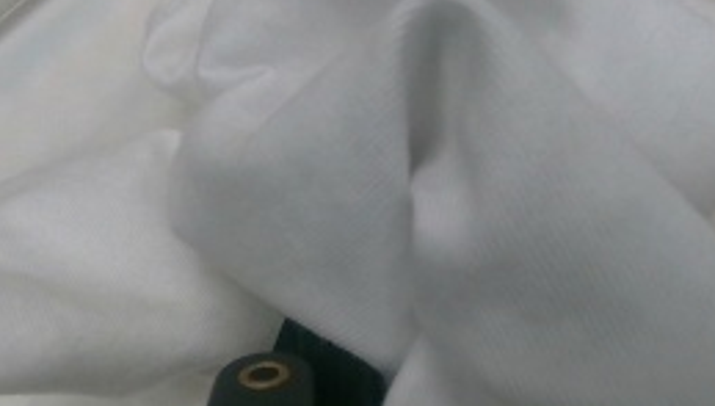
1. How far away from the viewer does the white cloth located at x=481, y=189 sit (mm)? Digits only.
64
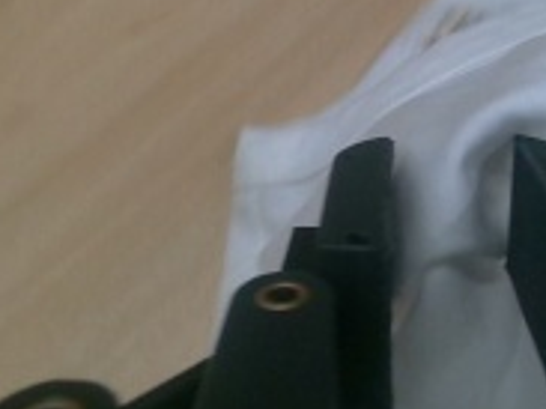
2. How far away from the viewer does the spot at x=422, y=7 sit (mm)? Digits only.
210
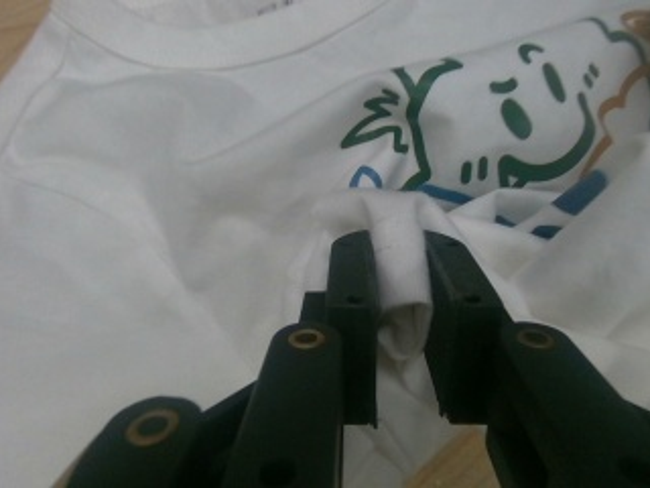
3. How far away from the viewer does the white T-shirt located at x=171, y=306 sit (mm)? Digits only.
121
